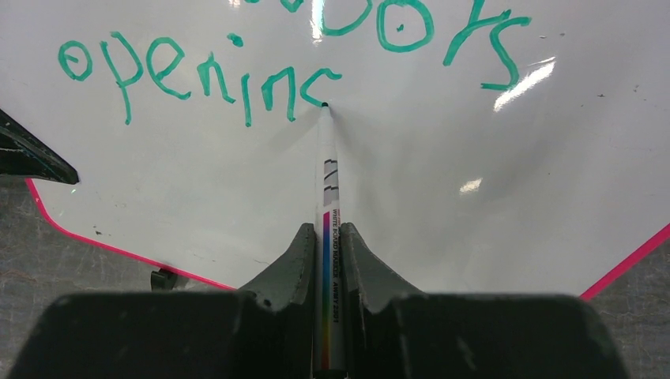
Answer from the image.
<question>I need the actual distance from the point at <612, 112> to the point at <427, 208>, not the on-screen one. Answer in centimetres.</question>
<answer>9.5 centimetres</answer>
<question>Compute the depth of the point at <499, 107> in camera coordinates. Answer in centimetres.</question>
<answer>15.3 centimetres</answer>
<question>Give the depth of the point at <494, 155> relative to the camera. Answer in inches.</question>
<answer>6.6 inches</answer>
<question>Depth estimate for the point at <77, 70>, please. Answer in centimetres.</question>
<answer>19.0 centimetres</answer>
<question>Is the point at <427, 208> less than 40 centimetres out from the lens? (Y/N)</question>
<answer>Y</answer>
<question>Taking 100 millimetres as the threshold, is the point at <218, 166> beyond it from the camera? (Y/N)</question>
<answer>Y</answer>
